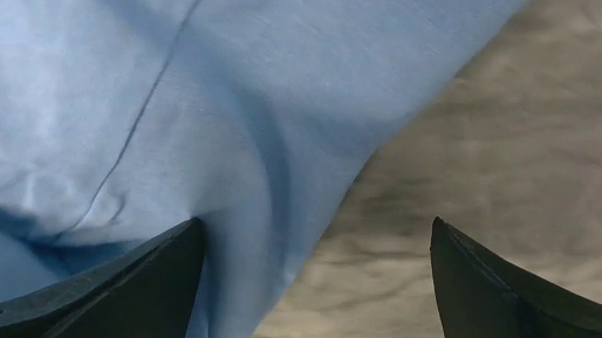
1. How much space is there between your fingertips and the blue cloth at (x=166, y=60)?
6.9 centimeters, roughly.
